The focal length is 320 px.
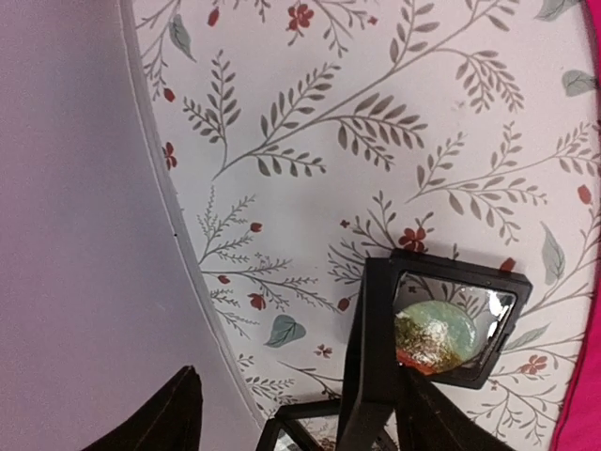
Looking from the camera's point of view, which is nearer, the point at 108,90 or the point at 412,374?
the point at 412,374

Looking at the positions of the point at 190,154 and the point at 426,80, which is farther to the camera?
the point at 190,154

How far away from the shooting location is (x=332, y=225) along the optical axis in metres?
0.151

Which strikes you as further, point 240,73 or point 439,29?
point 240,73

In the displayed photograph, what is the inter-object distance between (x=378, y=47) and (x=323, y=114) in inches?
1.51

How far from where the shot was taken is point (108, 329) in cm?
18.2

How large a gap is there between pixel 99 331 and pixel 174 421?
0.145 metres

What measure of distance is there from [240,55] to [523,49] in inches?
5.03

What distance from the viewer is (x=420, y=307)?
0.135m

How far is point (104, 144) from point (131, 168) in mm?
29

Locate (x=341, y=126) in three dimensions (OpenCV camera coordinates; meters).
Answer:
(0.019, -0.041, 0.135)

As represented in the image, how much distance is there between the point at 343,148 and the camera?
138 mm

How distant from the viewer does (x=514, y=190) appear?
11.4 cm

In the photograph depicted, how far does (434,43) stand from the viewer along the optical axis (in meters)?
0.108

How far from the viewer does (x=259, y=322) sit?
19.0 centimetres

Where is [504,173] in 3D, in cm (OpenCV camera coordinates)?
(8.7, -2.0, 11.4)

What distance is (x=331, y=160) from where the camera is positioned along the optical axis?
141 mm

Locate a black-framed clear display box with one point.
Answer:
[442, 315]
